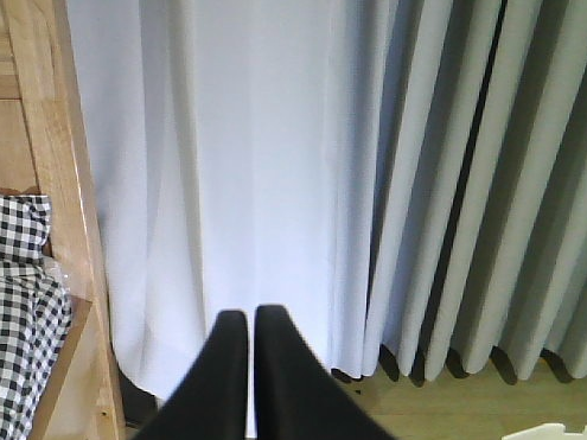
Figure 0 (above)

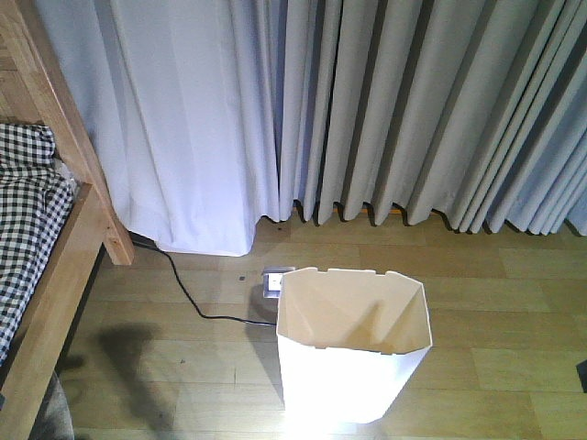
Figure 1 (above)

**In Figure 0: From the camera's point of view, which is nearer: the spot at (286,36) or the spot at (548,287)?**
Pretty sure it's the spot at (286,36).

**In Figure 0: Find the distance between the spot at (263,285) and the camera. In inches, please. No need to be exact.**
It's about 41 inches away.

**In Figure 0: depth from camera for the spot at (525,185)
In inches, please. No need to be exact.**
Its depth is about 45 inches.

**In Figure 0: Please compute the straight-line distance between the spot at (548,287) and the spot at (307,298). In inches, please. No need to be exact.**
Just about 21 inches.

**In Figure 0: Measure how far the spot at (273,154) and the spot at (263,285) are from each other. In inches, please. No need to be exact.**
Roughly 10 inches.

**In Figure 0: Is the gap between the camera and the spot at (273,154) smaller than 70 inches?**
yes

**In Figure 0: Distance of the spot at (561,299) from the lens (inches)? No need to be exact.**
50 inches.

